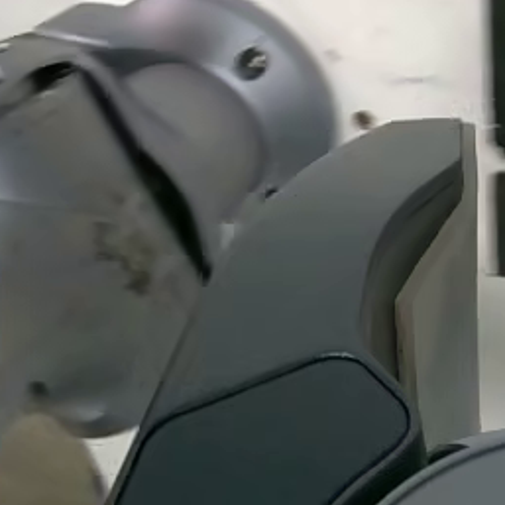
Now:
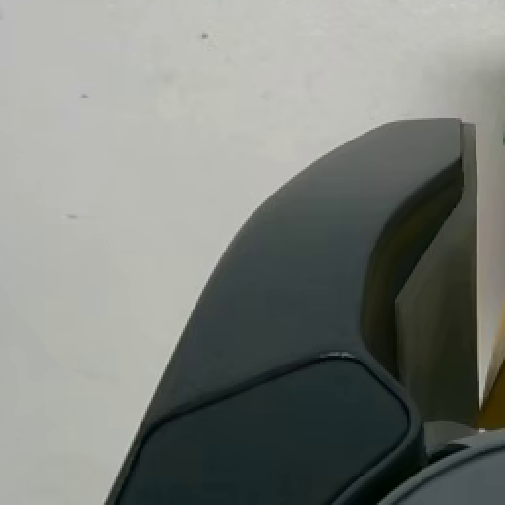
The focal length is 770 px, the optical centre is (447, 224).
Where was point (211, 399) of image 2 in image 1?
on the gripper
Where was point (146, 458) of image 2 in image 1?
on the gripper
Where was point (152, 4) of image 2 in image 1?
out of view
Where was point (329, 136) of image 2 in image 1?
out of view
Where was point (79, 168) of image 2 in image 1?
out of view
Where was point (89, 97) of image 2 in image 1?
out of view
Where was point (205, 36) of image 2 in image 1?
out of view
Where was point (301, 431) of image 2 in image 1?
on the gripper
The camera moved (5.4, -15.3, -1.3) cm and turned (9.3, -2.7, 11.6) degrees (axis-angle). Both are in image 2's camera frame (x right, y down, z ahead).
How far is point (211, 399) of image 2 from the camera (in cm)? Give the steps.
Match in image 1: it moves with the camera, so can't triangulate
Depth by eye ≈ 7.3 cm
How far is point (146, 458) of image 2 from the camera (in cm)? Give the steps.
Match in image 1: it moves with the camera, so can't triangulate
Depth by eye ≈ 6.9 cm
